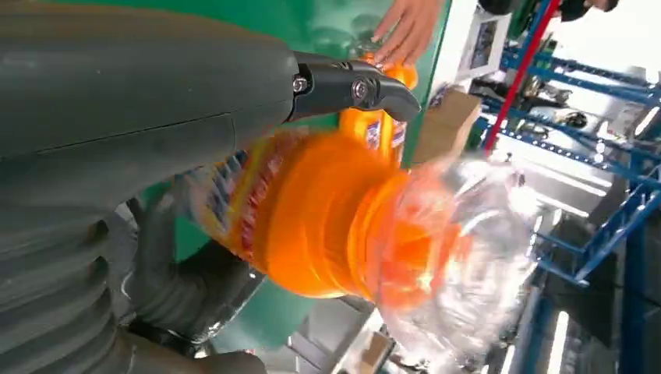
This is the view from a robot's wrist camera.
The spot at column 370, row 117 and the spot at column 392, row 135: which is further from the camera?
the spot at column 392, row 135
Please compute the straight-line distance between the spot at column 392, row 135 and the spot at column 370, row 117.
about 12.1 centimetres
